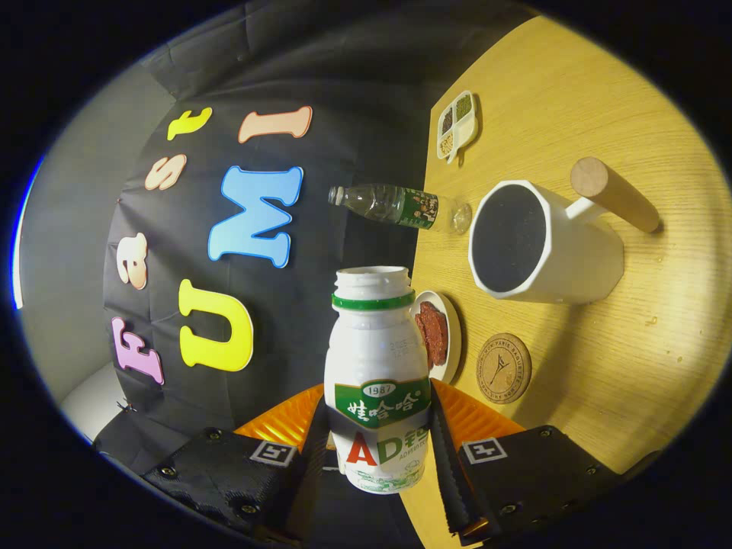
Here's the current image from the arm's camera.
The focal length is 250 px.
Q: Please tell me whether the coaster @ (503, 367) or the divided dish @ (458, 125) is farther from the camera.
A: the divided dish
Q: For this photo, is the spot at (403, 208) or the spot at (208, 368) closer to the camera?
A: the spot at (403, 208)
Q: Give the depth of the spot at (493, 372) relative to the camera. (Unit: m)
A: 0.210 m
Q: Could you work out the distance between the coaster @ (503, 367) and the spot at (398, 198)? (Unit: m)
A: 0.262 m
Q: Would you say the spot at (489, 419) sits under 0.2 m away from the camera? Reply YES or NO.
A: YES
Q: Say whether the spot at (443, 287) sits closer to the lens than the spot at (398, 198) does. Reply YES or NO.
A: NO
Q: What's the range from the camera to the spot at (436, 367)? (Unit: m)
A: 0.307 m
